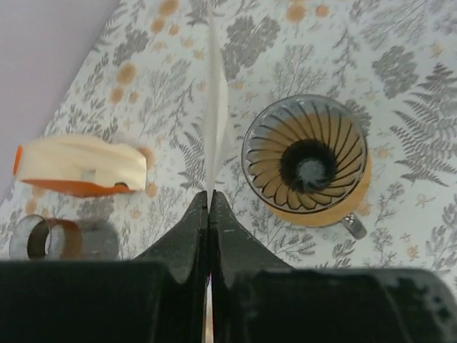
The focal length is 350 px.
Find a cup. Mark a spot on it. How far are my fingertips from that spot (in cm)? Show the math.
Where the fingertips would meet: pixel (209, 202), depth: about 14.9 cm
Cup: pixel (304, 155), depth: about 37.5 cm
Ahead = object depth - fingertip depth = 37.5 - 14.9 = 22.6 cm
Right of the fingertips: about 9.9 cm
Down from the fingertips: about -2.0 cm
Total distance = sqrt(ahead^2 + right^2 + down^2) = sqrt(22.6^2 + 9.9^2 + (-2.0)^2) = 24.8 cm
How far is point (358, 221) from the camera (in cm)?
35.6
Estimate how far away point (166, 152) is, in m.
0.552
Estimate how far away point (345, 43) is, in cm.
48.9
